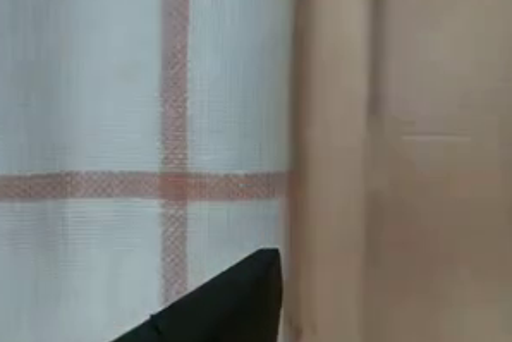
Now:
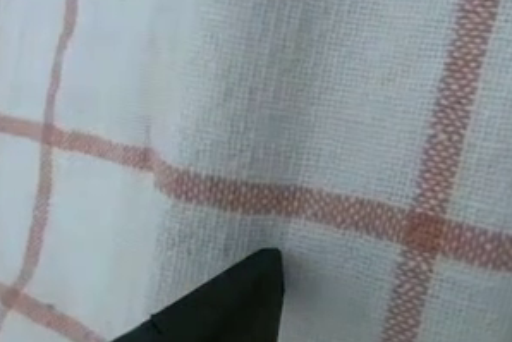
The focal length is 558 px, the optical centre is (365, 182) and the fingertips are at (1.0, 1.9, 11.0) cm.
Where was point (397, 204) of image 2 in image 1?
[150, 169]
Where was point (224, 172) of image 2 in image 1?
out of view
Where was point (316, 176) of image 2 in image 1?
[81, 160]
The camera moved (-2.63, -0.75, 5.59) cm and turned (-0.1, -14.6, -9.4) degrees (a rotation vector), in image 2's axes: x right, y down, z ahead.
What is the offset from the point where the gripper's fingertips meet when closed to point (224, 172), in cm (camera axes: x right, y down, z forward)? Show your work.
Match in image 1: out of view, so can't triangulate
Depth by eye ≈ 11.1 cm
Right of the camera = (x − centre x) × depth / focal length = (224 − 365) × 11.1 / 558 = -2.8 cm
Down from the camera = (y − centre y) × depth / focal length = (172 − 182) × 11.1 / 558 = -0.2 cm
From the fingertips = (right, down, depth) − fingertips = (-2.8, -0.2, 11.1) − (1.0, 1.9, 11.0) = (-3.8, -2.1, 0.1) cm
Would closing now pinch that exact spot? no
